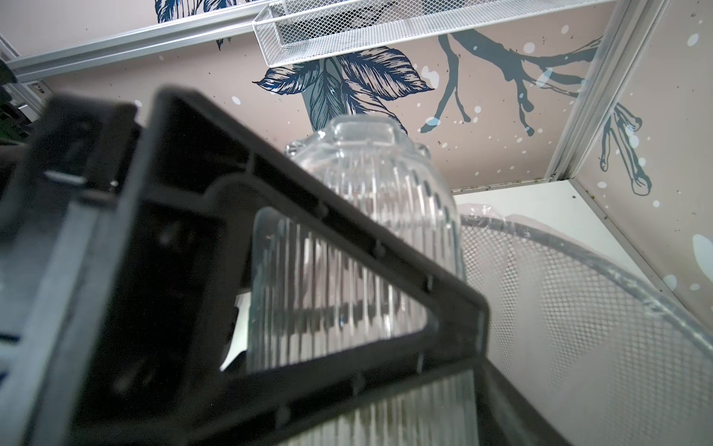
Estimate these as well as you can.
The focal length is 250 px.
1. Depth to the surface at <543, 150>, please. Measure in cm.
56.4
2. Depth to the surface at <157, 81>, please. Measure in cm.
47.1
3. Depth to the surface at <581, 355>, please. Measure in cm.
17.0
